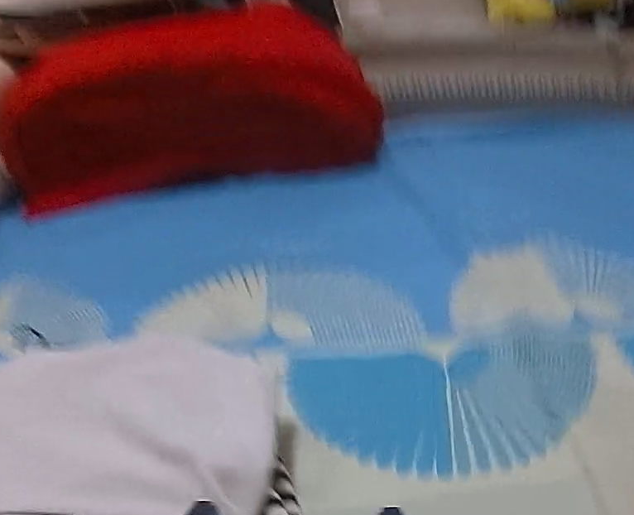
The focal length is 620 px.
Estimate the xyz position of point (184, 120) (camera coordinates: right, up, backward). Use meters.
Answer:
(-0.186, 0.201, -0.866)

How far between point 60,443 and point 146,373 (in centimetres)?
7.2

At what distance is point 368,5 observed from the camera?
1329 millimetres

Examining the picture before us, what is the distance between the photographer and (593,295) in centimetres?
56.1

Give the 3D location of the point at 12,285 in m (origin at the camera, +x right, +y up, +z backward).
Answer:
(-0.375, -0.022, -0.703)

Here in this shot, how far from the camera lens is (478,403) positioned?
0.443 metres

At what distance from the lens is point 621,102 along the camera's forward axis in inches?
47.72

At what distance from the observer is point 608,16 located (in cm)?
134.0

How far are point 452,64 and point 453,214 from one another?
70.0 centimetres

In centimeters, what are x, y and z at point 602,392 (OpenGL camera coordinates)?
(22.2, -9.7, -43.6)

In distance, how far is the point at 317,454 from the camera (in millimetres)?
413

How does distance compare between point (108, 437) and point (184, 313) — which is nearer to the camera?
point (108, 437)

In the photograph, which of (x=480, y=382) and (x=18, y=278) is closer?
(x=480, y=382)

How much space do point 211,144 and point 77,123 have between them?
0.201 metres

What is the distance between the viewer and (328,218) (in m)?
0.779

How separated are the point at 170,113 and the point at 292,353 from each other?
476 millimetres

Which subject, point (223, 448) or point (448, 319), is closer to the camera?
point (223, 448)

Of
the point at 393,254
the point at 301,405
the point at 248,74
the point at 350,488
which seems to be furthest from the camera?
the point at 248,74

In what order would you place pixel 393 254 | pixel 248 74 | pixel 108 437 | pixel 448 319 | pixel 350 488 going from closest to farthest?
pixel 108 437 < pixel 350 488 < pixel 448 319 < pixel 393 254 < pixel 248 74

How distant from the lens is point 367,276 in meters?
0.635

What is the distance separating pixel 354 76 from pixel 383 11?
1.963 ft

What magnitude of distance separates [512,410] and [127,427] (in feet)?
0.894

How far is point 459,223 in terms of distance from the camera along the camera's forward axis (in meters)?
0.727
